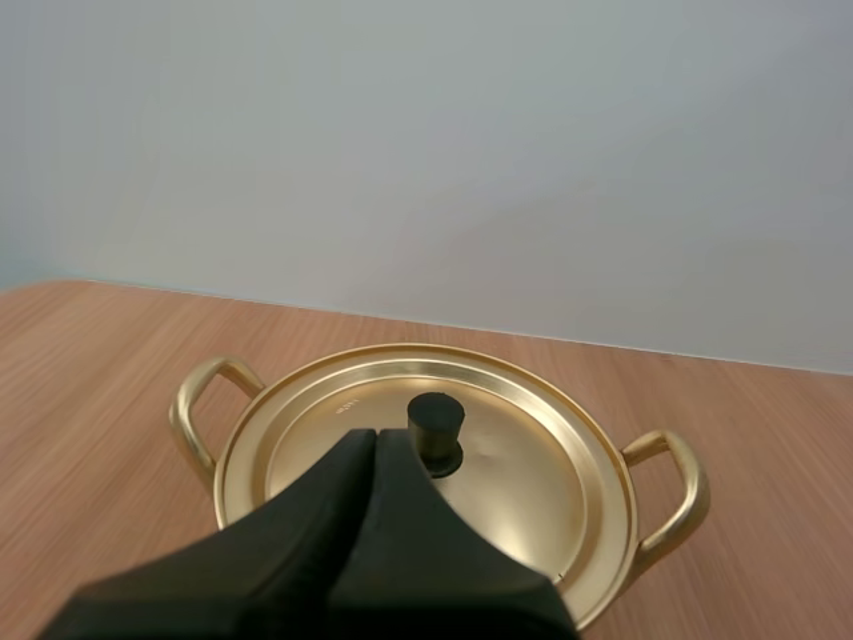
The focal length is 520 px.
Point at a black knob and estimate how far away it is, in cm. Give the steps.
Pixel: (436, 414)
Edge pixels: (436, 392), (436, 478)
Apparent size = 478 - 392 = 86 px
True size: about 3.3 cm
Depth = focal length * true size / apparent size = 520 * 3.3 / 86 = 20.0 cm
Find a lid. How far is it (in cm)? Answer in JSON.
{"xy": [540, 486], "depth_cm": 20.5}
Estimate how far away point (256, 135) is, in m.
0.361
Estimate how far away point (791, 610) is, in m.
0.246
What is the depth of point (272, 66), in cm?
33.6
